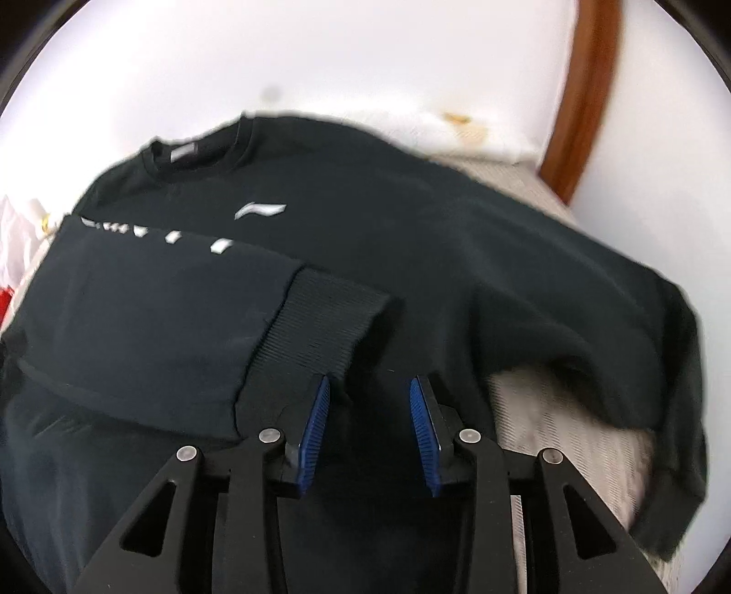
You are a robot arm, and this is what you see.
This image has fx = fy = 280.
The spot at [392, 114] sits 304mm from the camera.
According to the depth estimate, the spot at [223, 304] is 140mm from the camera.
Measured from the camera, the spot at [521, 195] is 295mm away.
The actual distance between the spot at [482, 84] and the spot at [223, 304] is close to 408mm.
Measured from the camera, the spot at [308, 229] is 198mm away.
